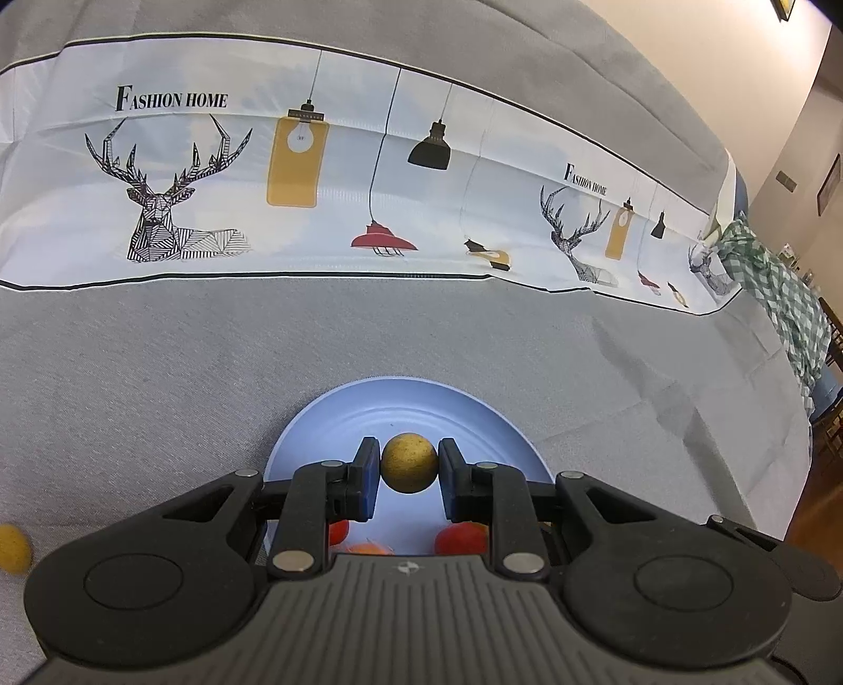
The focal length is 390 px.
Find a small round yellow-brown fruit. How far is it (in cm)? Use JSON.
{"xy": [410, 462], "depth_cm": 13.4}
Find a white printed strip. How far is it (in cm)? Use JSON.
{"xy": [315, 184], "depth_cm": 42.5}
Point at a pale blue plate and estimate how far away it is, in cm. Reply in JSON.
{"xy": [421, 405], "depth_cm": 28.3}
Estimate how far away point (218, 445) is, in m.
0.220
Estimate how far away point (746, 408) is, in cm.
54.8
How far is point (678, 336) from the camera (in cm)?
61.1
